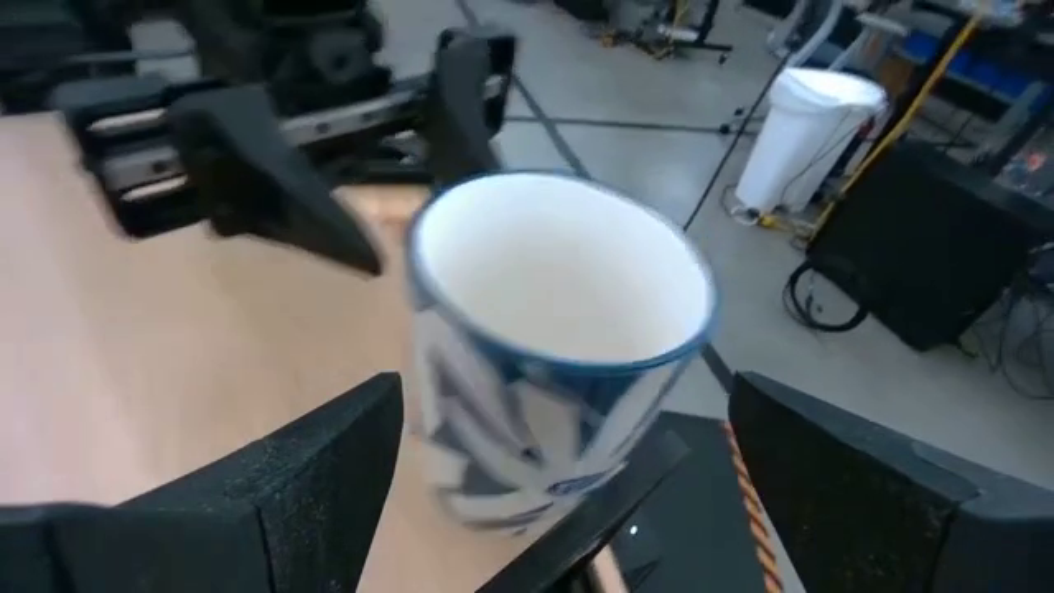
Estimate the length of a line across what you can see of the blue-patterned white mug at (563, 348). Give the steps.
Real size ≈ 7.3 cm
Endpoints: (416, 358), (703, 339)
Apparent size = √((703 - 416)² + (358 - 339)²) = 288 px
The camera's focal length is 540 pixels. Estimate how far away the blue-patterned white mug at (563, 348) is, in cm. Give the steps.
Depth = focal length × real size / apparent size = 540 × 7.3 / 288 = 13.7 cm
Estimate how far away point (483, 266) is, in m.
0.141
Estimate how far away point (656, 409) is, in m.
0.142
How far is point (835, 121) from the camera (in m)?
2.177
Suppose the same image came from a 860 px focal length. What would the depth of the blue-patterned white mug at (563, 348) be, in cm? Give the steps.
Depth = focal length × real size / apparent size = 860 × 7.3 / 288 = 21.8 cm
